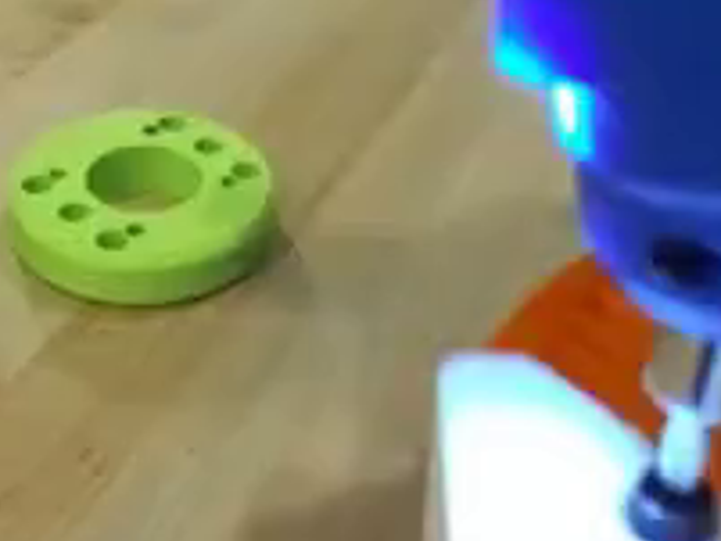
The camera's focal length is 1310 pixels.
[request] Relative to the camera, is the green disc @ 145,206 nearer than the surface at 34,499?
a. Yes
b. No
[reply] b
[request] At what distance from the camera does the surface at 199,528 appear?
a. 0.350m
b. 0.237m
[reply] a
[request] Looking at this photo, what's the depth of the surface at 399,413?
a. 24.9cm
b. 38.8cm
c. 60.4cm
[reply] b
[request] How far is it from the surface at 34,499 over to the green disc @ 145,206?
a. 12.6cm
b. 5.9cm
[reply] a
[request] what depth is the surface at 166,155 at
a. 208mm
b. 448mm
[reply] b
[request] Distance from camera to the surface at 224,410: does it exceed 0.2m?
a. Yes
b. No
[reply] a
